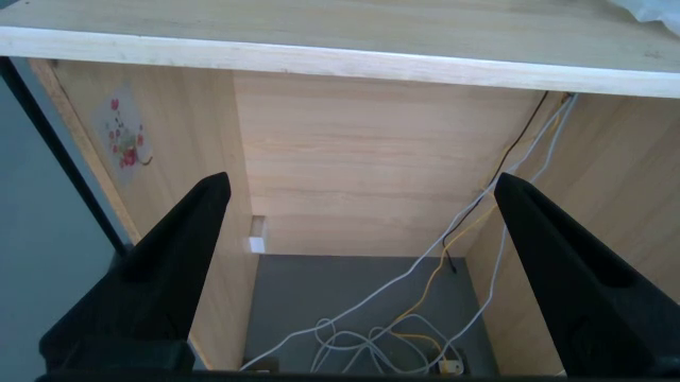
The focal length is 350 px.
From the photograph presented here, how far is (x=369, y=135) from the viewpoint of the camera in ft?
2.628

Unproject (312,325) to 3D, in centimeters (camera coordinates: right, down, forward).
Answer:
(-7.0, 34.6, 100.7)

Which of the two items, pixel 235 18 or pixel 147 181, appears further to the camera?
pixel 147 181

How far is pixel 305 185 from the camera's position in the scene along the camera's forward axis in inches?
35.56

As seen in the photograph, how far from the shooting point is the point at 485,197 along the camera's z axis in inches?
38.23

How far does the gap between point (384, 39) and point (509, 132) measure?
69.4 centimetres

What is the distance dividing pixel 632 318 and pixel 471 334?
1091mm

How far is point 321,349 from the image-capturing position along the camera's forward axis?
0.976 meters

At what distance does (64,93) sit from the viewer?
0.255 m

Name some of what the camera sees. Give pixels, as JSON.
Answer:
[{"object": "cables", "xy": [403, 318]}]

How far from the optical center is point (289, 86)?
696mm

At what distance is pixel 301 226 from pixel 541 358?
685 millimetres

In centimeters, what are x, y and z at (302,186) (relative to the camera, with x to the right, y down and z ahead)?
(-9.1, -4.4, 90.5)

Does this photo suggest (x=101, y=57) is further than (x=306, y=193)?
No

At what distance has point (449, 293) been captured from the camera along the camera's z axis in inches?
43.60

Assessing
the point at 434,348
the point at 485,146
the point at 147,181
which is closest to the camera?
the point at 147,181

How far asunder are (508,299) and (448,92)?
584 millimetres

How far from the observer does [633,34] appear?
0.896 feet
